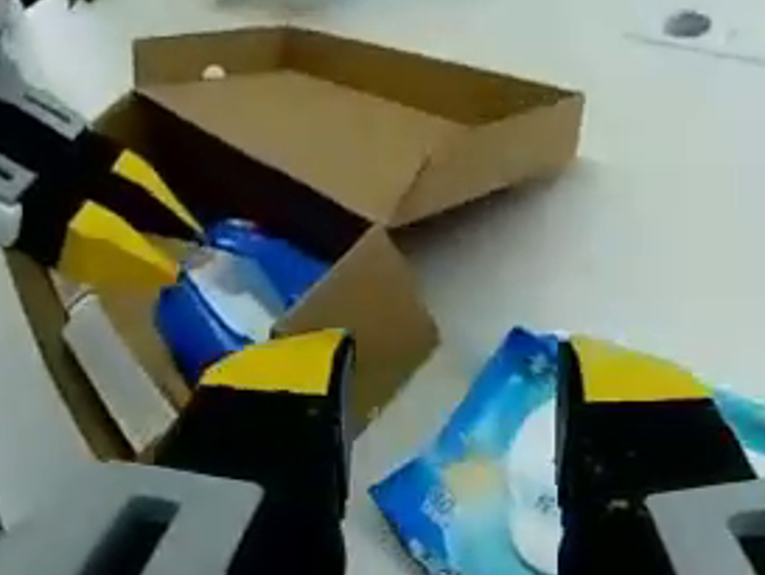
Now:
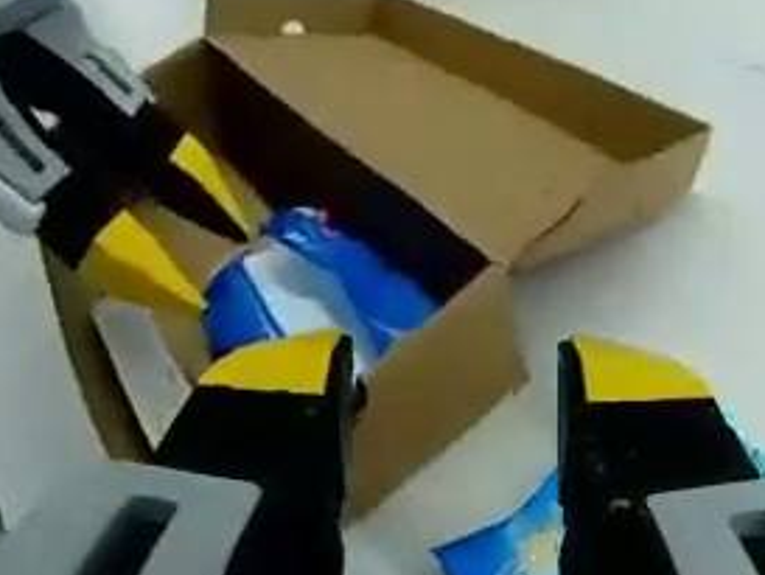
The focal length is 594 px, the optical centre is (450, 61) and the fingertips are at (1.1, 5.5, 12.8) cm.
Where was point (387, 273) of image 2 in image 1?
[304, 259]
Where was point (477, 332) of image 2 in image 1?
[375, 292]
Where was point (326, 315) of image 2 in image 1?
[256, 304]
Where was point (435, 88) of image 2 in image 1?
[354, 109]
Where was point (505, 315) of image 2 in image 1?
[403, 279]
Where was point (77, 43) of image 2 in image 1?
[16, 88]
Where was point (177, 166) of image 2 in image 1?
[121, 176]
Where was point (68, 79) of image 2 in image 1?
[15, 118]
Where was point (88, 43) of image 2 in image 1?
[26, 88]
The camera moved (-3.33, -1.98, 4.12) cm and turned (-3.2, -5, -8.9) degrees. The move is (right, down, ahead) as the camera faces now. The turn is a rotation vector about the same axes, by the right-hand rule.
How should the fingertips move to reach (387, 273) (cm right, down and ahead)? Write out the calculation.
Match in image 1: (304, 259)
Lens distortion: small
With the camera's turn undone = (304, 259) rotated by (3.2, 5, 8.9) degrees = (334, 199)
Shift in y = 199 - 273 = -74 px
Pixels from centre = 199 - 61 = 138 px
Depth = (focal length * move down - pixels from centre * move ahead) / shift = (594 * (-1.98) - 138 * 4.12) / (-74) = (-1176.12 - 568.56) / (-74) = -1744.68 / (-74) = 23.6 cm
Right of the camera: about -2.6 cm
Down from the camera: about 8.8 cm
Offset = (right, down, depth) - fingertips = (-2.6, 8.8, 23.6) - (1.1, 5.5, 12.8) = (-3.7, 3.3, 10.8) cm
Between the fingers? no
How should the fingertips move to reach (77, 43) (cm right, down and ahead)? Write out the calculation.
Match in image 1: (16, 88)
Lens distortion: too large to triangulate
Depth by eye: about 20.5 cm
Right of the camera: about -15.0 cm
Down from the camera: about -0.7 cm
Offset = (right, down, depth) - fingertips = (-15.0, -0.7, 20.5) - (1.1, 5.5, 12.8) = (-16.1, -6.2, 7.7) cm
Between the fingers? no
